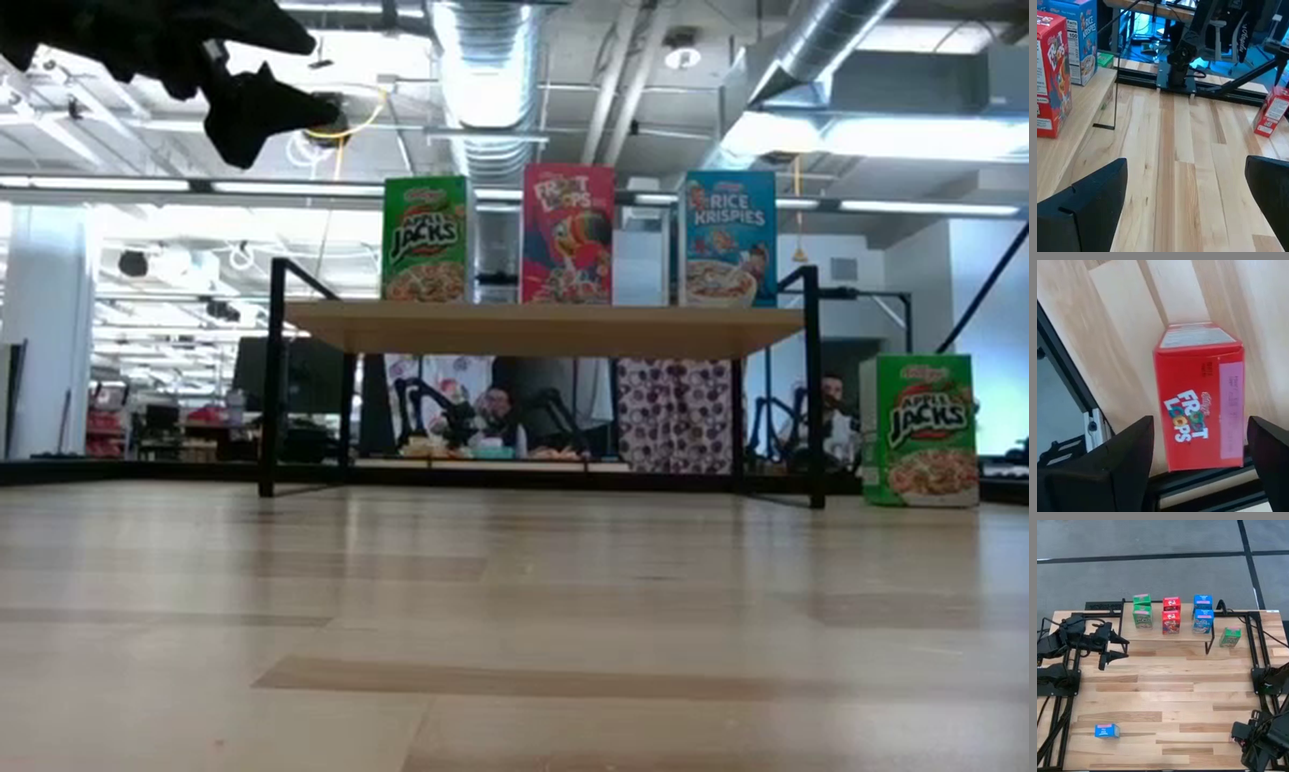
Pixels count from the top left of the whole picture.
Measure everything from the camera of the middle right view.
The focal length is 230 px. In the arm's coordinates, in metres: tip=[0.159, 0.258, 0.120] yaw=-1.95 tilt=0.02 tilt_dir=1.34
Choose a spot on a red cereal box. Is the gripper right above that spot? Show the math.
Red cereal box: pixel (1199, 396)
Going straight down, the gripper lands at: (1201, 418)
Error right in the image ≈ -0.002 m
Error up in the image ≈ 0.012 m
Image right, in the arm's axes = (cos(yaw), sin(yaw)) = (cos(-1.95), sin(-1.95)) = (-0.370, -0.929)
Image up, in the arm's axes = (-sin(yaw), cos(yaw)) = (0.929, -0.370)
Move = error right * image right + error up * image up = -0.002 * (-0.370, -0.929) + 0.012 * (0.929, -0.370) = (0.012, -0.003) m
Goal = tip + move = (0.159, 0.258) + (0.012, -0.003) = (0.171, 0.255) m
Length of the move = sqrt(0.012^2 + (-0.003)^2) = 0.012 m
Lined up (within 0.02 m)? 0.012 < 0.02, so yes
